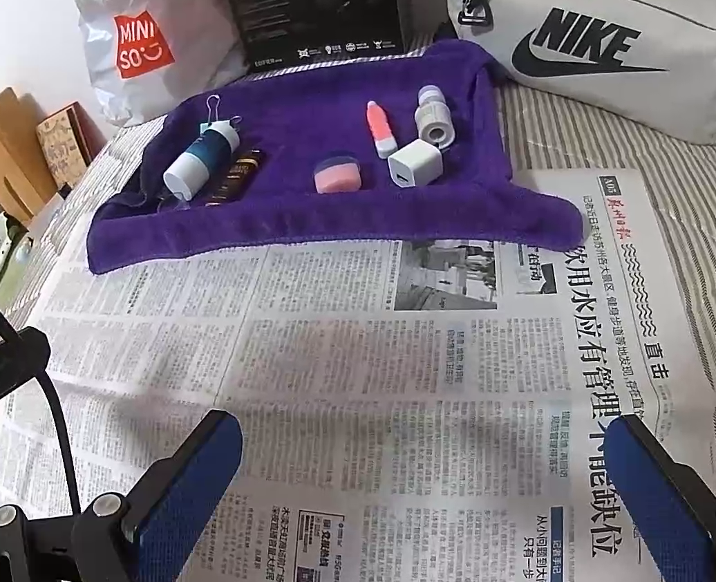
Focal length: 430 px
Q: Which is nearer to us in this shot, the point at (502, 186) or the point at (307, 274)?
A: the point at (502, 186)
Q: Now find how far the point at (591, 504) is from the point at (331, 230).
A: about 22.5cm
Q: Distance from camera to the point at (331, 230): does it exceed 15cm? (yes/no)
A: yes
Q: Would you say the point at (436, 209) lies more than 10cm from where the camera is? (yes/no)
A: yes
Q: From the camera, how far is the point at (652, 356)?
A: about 18.7cm
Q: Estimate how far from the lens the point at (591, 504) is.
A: about 15.7cm
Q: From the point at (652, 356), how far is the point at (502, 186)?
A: about 13.1cm
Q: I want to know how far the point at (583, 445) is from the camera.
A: about 17.3cm
